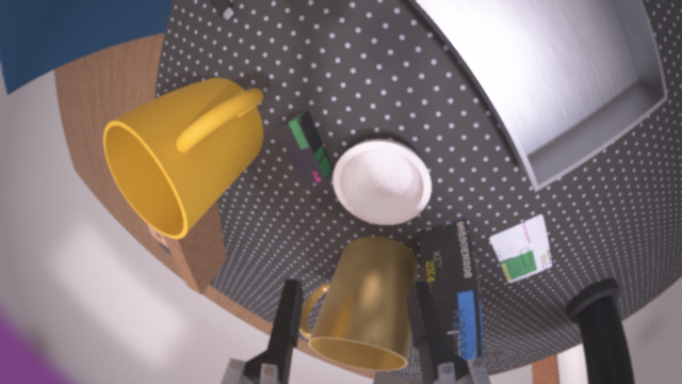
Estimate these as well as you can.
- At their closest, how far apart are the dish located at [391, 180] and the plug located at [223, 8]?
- Roughly 0.132 m.
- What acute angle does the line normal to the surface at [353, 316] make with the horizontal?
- Roughly 0 degrees.
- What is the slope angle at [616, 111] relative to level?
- Roughly 90 degrees.
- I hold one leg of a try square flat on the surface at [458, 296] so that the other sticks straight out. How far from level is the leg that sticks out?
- Roughly 20 degrees.
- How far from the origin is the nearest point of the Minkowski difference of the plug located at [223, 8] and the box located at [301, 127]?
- Roughly 0.091 m.
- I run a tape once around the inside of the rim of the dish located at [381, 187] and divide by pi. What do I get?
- Roughly 0.059 m.
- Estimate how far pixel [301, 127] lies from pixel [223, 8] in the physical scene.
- Roughly 0.110 m.
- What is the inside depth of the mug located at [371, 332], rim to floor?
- Roughly 0.097 m.
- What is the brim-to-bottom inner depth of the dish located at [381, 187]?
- Roughly 0.017 m.
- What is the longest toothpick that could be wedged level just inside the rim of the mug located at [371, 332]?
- Roughly 0.079 m.
